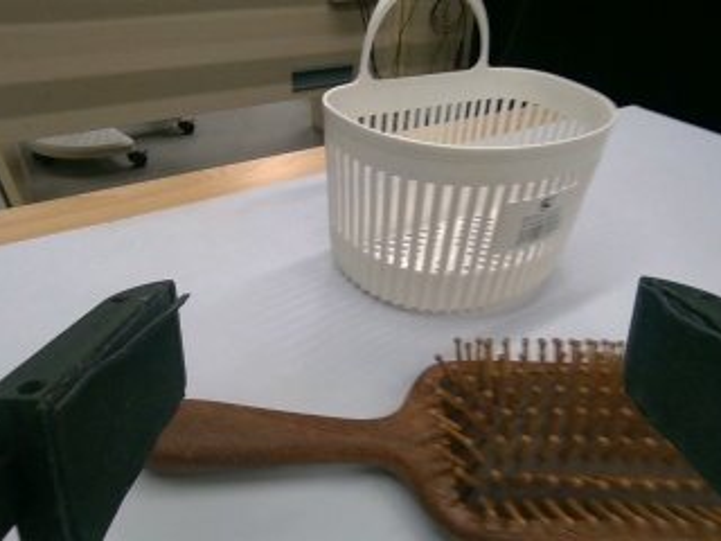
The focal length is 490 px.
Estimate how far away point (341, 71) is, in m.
1.533
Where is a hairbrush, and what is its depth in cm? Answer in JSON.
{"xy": [528, 456], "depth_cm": 18.1}
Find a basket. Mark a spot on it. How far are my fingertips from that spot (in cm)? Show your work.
Where the fingertips would meet: pixel (393, 303), depth ≈ 11.4 cm
Basket: pixel (465, 149), depth ≈ 21.1 cm
Forward = object depth − fingertip depth = 21.1 − 11.4 = 9.7 cm
Right of the fingertips ≈ 3.9 cm
Down from the fingertips ≈ -5.9 cm
Straight-line distance = √(forward² + right² + down²) = √(9.7² + 3.9² + (-5.9)²) = 12.0 cm
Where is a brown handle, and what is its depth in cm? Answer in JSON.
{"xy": [219, 433], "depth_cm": 19.1}
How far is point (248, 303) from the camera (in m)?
0.278
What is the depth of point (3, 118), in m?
1.135
